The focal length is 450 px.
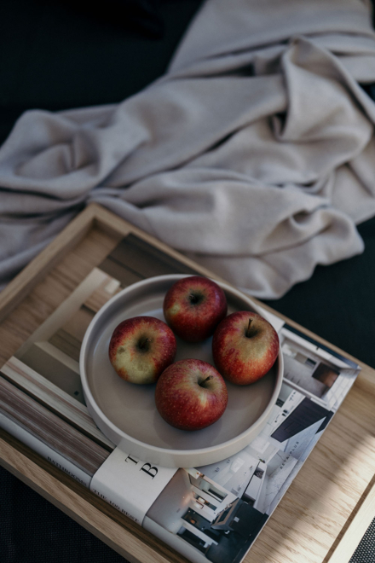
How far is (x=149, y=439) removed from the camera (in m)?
0.57

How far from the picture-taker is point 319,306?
0.87 meters

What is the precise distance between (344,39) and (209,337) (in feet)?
2.65

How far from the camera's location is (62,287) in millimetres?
782

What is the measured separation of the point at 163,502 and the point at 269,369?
220 millimetres

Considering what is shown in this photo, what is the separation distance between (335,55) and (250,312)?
735 mm

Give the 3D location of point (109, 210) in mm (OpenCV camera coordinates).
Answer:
(-159, -145, 912)

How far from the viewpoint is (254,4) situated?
114cm

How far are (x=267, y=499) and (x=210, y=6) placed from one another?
45.2 inches

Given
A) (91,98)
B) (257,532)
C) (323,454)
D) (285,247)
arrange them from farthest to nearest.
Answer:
1. (91,98)
2. (285,247)
3. (323,454)
4. (257,532)

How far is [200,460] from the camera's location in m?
0.56

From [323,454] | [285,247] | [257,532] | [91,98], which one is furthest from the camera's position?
[91,98]

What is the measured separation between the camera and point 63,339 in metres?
0.70

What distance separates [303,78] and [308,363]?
630 millimetres

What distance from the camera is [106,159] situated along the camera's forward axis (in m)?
0.96

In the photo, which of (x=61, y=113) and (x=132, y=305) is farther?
(x=61, y=113)

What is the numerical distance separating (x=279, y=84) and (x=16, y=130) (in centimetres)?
59

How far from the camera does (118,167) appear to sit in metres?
1.02

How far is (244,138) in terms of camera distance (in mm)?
962

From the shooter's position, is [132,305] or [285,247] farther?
[285,247]

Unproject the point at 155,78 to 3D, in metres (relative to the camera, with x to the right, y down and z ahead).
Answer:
(-0.08, -0.52, 1.14)

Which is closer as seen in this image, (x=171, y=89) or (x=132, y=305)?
(x=132, y=305)

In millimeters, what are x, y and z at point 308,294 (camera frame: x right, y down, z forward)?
(241, 26, 888)
